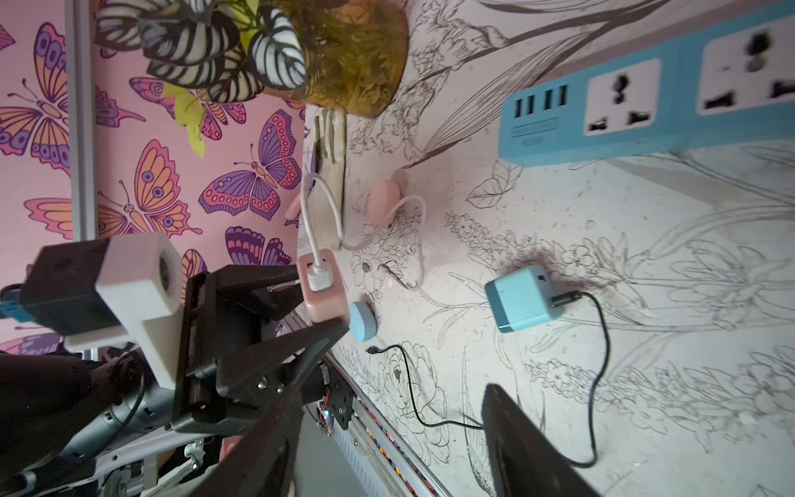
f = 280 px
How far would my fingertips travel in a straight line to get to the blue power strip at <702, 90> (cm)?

20.3 cm

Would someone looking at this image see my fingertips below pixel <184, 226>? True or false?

true

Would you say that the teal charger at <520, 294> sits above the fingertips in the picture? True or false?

true

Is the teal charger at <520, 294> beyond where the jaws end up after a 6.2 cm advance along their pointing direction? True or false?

true

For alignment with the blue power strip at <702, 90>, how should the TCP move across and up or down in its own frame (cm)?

right 15.5 cm, up 8.9 cm

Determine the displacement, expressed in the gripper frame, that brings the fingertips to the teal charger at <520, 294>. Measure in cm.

right 10.0 cm, down 4.2 cm, forward 11.7 cm

